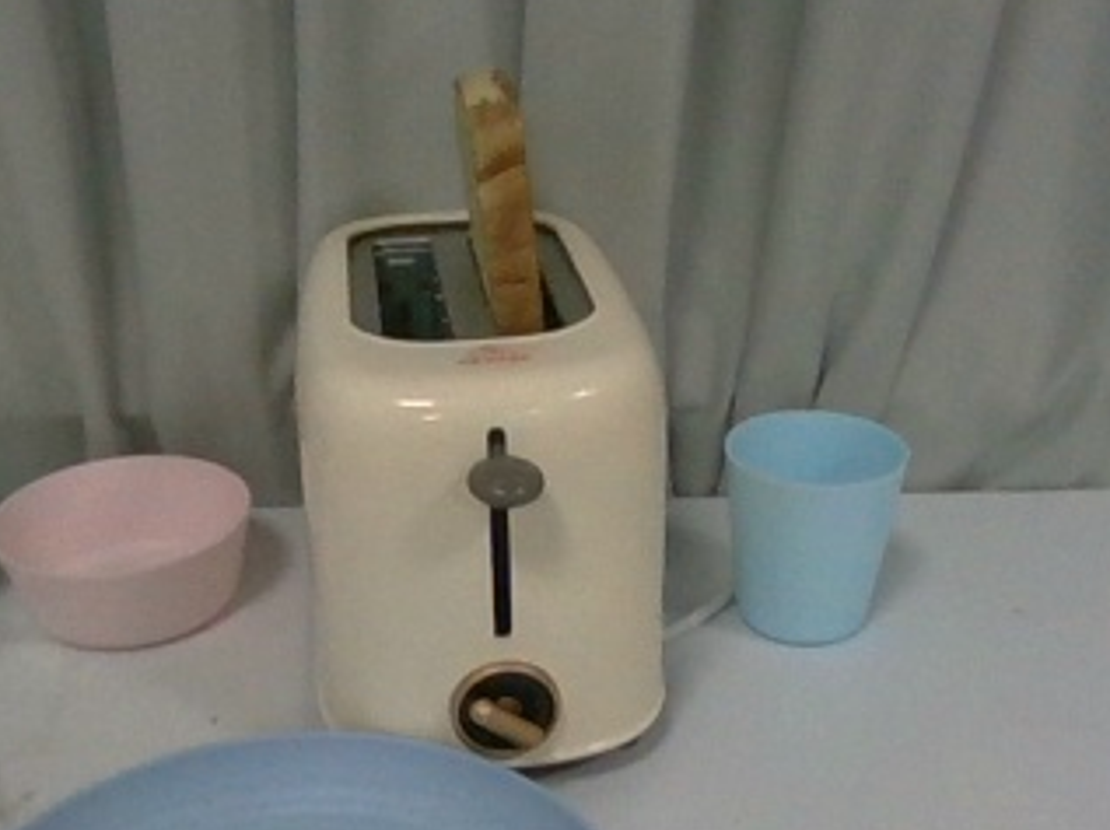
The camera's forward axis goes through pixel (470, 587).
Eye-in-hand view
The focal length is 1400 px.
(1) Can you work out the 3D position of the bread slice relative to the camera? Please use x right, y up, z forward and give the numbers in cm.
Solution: (0.6, 16.8, 49.7)
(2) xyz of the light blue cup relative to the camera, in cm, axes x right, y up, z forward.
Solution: (14.6, -0.4, 59.2)
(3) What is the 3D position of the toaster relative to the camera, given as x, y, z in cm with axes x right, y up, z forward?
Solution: (0.3, 3.9, 44.8)
